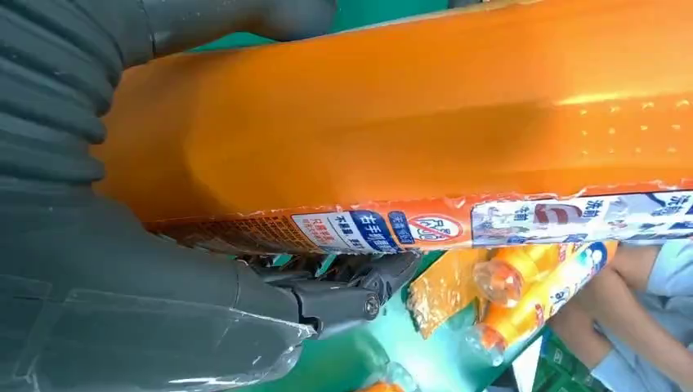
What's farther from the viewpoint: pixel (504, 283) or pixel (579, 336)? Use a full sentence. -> Comparing pixel (504, 283) with pixel (579, 336), the object at greater depth is pixel (579, 336).
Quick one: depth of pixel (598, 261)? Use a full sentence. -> In camera coordinates, pixel (598, 261) has a depth of 53.3 centimetres.
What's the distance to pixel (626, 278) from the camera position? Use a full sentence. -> Looking through the camera, pixel (626, 278) is about 64.9 centimetres away.
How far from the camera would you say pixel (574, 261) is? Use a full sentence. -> From where the picture was taken, pixel (574, 261) is about 51.2 centimetres away.
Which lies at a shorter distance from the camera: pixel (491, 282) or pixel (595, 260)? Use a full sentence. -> Of pixel (491, 282) and pixel (595, 260), the camera is closer to pixel (491, 282).
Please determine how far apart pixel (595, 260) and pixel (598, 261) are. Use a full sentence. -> A string stretched from pixel (595, 260) to pixel (598, 261) would measure 1.1 centimetres.
